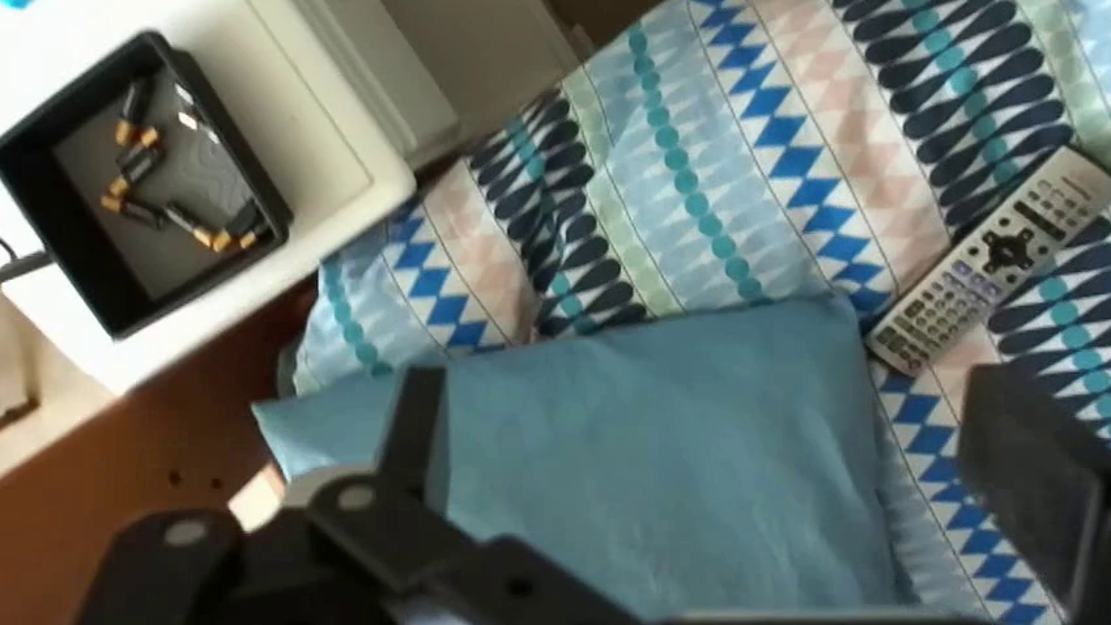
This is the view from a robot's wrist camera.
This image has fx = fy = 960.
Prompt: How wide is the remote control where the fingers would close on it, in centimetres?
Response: 4.9cm

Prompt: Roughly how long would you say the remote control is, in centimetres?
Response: 18.3cm

